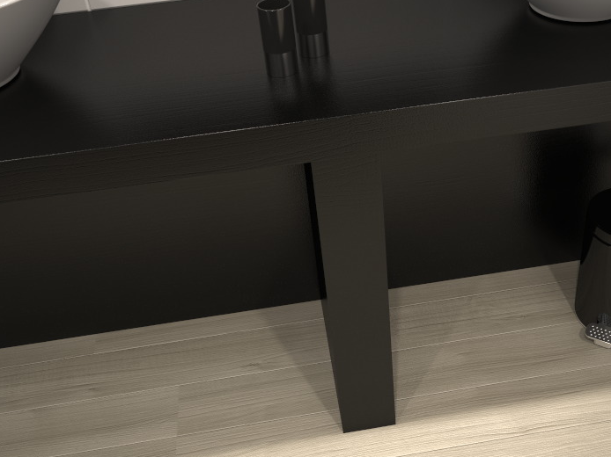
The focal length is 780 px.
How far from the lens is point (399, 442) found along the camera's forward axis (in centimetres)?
181

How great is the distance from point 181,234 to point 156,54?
563mm

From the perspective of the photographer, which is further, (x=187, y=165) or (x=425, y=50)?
(x=425, y=50)

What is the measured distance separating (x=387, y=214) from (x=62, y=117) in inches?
36.5

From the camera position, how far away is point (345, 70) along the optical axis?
1.48 metres

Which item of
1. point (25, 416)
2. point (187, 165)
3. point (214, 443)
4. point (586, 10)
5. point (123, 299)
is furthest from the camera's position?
point (123, 299)

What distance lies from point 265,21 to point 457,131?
0.40 m

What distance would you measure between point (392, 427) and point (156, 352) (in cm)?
68

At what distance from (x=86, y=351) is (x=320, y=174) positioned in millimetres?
1067

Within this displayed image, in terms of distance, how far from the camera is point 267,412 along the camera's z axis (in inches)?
75.8

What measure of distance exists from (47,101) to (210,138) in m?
0.37

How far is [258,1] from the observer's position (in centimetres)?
181

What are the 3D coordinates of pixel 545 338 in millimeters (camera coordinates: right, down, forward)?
(626, 289, 2010)

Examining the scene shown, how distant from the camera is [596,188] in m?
2.08

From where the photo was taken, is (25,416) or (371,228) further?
(25,416)

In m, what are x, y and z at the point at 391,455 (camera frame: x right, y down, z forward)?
(0.20, 0.52, 1.79)

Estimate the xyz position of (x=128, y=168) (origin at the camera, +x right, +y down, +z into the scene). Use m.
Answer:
(-0.30, -0.10, 1.36)

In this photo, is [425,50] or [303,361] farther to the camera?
[303,361]

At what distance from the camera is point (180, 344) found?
215cm

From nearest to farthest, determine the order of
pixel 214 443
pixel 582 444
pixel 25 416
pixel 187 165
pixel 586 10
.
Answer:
1. pixel 187 165
2. pixel 586 10
3. pixel 582 444
4. pixel 214 443
5. pixel 25 416

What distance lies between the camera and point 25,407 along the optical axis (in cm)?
203

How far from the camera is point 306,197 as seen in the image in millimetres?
2008

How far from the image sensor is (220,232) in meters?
2.05
